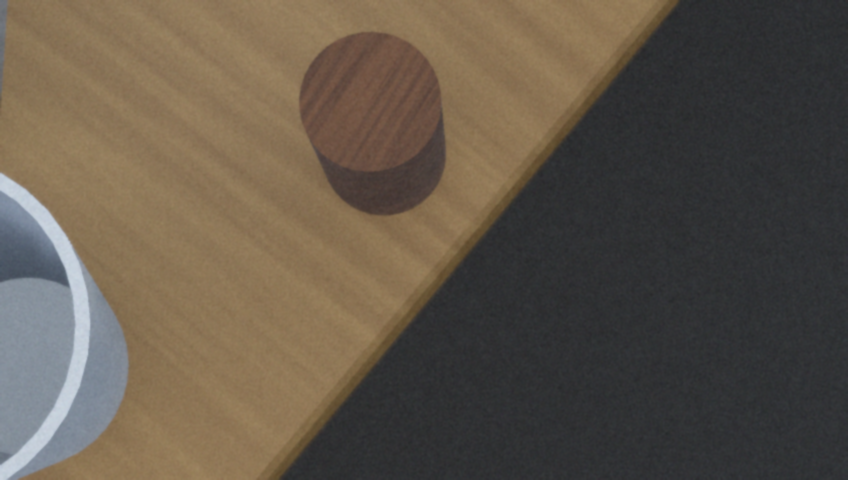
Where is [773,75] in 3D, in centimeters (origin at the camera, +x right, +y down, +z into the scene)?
(23.4, -11.0, 133.0)

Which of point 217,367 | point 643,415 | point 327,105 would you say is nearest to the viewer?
point 327,105

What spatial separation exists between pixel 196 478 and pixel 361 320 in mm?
58

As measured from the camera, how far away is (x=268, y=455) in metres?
0.507

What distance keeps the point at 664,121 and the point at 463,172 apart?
32.61 inches

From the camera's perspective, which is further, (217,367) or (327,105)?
(217,367)

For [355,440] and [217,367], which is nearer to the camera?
[217,367]

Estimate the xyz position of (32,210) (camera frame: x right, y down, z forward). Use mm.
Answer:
(-80, -6, 408)

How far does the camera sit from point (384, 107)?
44.9 centimetres

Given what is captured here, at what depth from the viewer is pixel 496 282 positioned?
131.6 cm

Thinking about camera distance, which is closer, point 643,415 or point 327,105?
point 327,105

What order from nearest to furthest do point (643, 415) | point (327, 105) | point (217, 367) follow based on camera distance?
point (327, 105)
point (217, 367)
point (643, 415)

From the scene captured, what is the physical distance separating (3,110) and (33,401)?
7.7 centimetres

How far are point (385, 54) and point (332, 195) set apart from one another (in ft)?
0.239

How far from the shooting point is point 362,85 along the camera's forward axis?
0.450 meters

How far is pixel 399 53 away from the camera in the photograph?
451mm

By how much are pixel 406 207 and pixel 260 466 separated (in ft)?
0.249

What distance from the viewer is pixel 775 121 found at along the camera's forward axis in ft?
4.348

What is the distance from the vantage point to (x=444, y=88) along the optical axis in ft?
1.701

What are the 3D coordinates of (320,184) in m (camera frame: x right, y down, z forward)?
(-0.027, -0.014, 0.516)

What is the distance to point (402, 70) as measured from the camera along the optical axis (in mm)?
450

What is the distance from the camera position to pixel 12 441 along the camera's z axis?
0.505 m
